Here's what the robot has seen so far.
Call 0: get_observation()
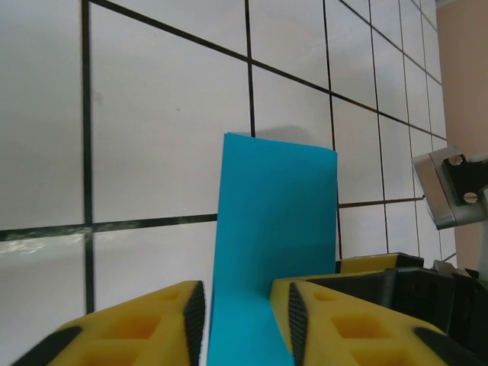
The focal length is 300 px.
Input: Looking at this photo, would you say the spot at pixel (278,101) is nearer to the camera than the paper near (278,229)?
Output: No.
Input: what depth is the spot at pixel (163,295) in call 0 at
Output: 0.08 m.
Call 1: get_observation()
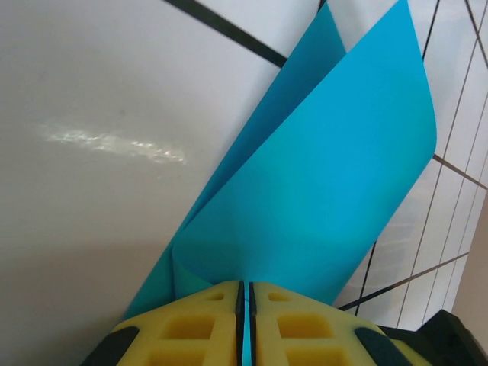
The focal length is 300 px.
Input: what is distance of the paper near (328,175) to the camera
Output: 0.12 m.
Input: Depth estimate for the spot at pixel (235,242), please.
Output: 0.09 m.
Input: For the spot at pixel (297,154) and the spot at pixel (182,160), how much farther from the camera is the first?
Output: 0.03 m.
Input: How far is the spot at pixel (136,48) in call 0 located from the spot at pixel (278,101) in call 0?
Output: 0.10 m.
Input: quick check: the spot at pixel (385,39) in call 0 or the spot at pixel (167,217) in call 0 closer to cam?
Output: The spot at pixel (167,217) in call 0.
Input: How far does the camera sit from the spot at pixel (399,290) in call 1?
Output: 0.24 m.
